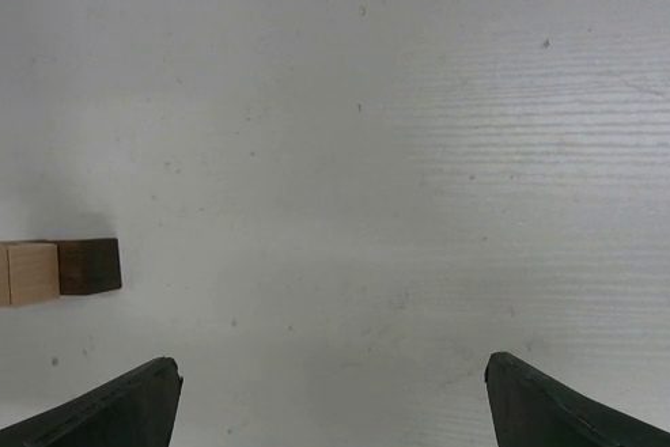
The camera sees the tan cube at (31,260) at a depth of 10 inches.
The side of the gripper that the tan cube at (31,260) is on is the left.
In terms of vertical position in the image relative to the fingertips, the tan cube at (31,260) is further up.
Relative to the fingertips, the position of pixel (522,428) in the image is lower.
